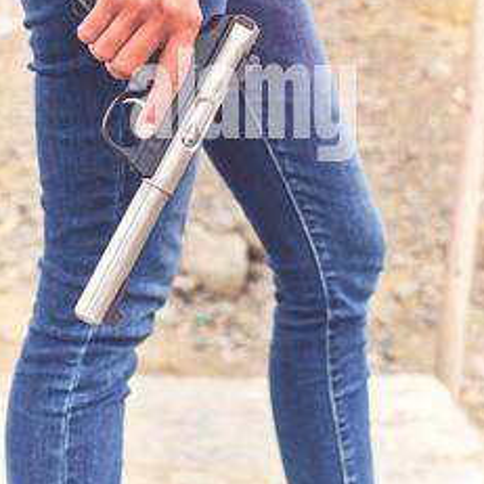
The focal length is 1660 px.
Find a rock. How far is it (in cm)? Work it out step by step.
Pixel: (214, 260)
Opposite edges: (187, 227), (239, 290)
Size in pixels = √((239 − 187)² + (290 − 227)²) = 82 px
Physical size ≈ 15.9 cm
Depth = focal length × physical size ÷ size in pixels = 1660 × 15.9 ÷ 82 = 321.9 cm
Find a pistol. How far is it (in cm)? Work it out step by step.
Pixel: (160, 147)
Opposite edges: (97, 323), (210, 17)
Size in pixels = √((210 − 97)² + (323 − 17)²) = 326 px
Physical size ≈ 27.3 cm
Depth = focal length × physical size ÷ size in pixels = 1660 × 27.3 ÷ 326 = 139.0 cm
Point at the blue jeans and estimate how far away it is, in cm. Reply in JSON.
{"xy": [273, 202], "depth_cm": 154.6}
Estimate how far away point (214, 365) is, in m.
3.090
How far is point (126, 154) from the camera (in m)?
1.374
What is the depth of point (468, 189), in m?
2.610
